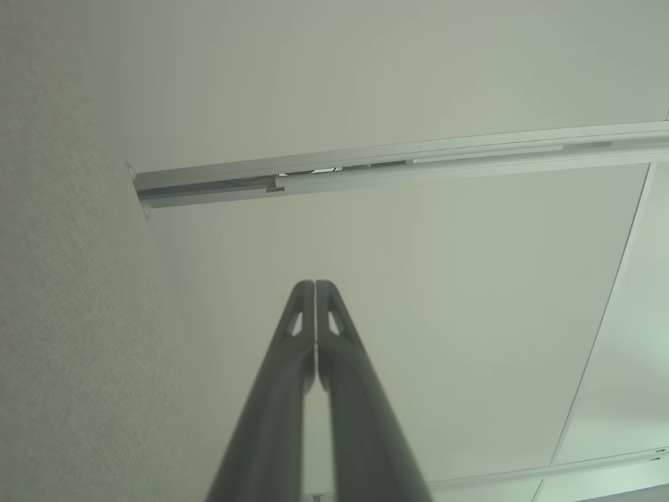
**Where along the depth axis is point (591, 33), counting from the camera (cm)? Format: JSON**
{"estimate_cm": 65.5}

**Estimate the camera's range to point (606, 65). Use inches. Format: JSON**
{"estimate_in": 27.0}

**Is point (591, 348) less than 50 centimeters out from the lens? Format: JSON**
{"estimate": false}

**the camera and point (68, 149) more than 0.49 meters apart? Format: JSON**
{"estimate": false}

